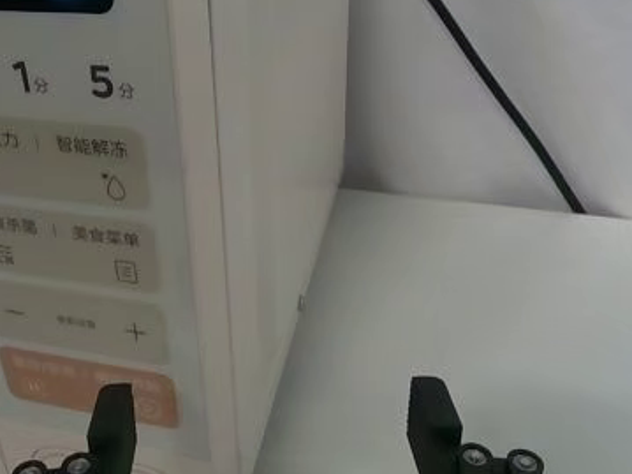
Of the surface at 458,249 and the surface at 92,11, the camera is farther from the surface at 458,249.
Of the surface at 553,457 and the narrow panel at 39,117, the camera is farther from the surface at 553,457.
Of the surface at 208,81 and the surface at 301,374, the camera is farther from the surface at 301,374.
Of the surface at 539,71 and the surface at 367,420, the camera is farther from the surface at 539,71.
